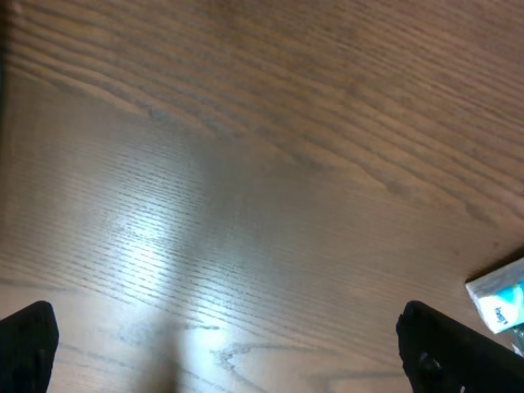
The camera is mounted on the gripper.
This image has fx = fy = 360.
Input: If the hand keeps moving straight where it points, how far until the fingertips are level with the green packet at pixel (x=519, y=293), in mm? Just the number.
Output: 183
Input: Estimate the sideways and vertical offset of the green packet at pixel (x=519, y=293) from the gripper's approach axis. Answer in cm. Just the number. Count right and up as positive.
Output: [27.5, -15.1]
